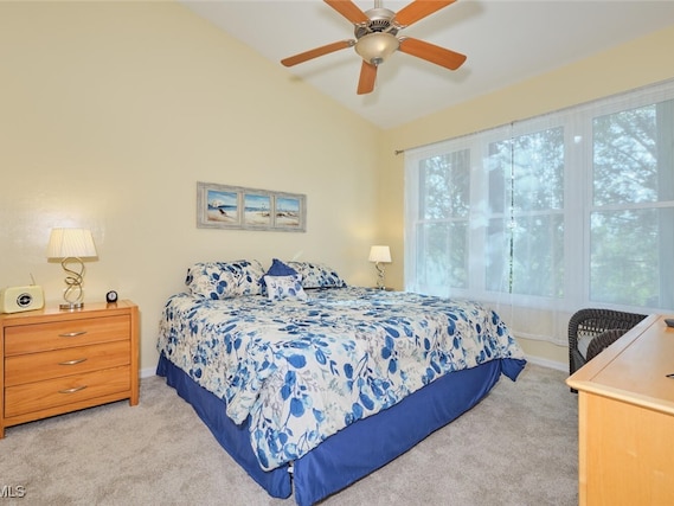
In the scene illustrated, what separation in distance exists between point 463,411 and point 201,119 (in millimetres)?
3323

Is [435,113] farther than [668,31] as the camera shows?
Yes

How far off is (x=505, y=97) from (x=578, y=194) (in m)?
1.26

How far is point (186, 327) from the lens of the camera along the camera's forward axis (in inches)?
90.8

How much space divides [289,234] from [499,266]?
2.27m

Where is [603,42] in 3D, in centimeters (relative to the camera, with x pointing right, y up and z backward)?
(217, 173, -284)

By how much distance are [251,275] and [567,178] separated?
118 inches

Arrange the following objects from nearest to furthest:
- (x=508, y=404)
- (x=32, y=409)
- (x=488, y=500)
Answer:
1. (x=488, y=500)
2. (x=32, y=409)
3. (x=508, y=404)

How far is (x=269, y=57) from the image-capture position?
361cm

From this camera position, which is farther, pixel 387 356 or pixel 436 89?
pixel 436 89

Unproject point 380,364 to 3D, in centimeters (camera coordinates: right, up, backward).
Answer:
(22, -57, -173)

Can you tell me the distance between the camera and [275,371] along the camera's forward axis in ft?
4.57

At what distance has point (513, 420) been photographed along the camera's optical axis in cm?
223

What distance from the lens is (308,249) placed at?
400 centimetres

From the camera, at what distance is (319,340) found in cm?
158

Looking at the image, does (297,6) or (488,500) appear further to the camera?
(297,6)

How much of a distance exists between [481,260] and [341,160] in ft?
6.85

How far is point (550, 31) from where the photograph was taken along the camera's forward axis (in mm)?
2763

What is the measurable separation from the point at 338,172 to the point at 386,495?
3.54 m

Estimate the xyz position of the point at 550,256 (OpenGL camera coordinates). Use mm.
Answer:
(1970, -33, -3197)

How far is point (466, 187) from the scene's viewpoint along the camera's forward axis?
12.5ft

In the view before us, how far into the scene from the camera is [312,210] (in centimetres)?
404

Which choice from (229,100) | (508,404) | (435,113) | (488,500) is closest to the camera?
(488,500)
